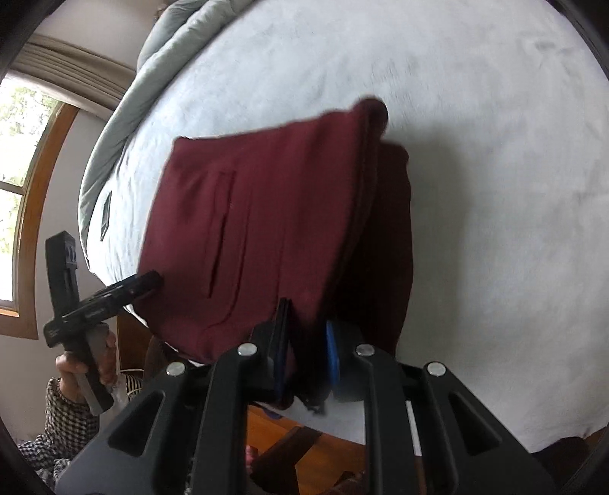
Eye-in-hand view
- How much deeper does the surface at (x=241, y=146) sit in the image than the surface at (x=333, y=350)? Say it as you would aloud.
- eleven centimetres
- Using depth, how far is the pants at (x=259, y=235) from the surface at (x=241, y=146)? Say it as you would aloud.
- ten centimetres
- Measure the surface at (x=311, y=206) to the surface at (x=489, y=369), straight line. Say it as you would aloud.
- seventeen centimetres
